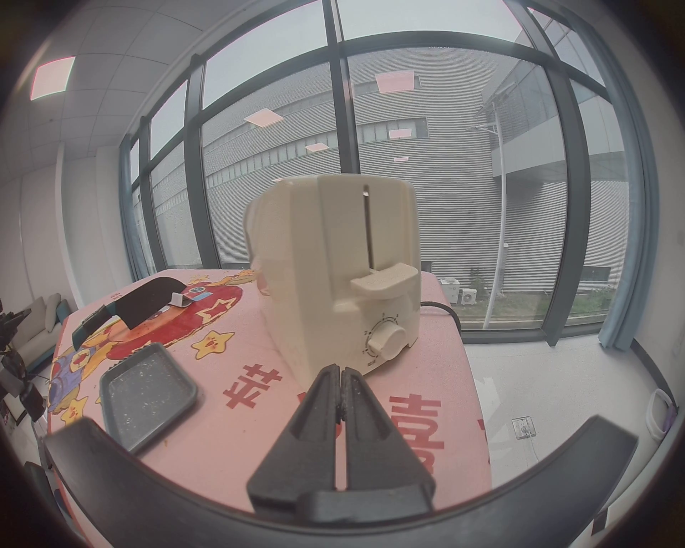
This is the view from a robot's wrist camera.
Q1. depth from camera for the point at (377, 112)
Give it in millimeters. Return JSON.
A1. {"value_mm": 841}

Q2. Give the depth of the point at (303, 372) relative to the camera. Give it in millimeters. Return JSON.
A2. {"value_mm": 128}

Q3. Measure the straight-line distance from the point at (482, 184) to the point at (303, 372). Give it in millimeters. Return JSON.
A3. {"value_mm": 1171}

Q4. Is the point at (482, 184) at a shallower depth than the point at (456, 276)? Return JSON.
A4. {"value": true}

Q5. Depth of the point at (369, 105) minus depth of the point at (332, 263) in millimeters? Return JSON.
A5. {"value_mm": 727}

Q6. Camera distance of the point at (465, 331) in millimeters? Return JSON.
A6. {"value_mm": 1092}

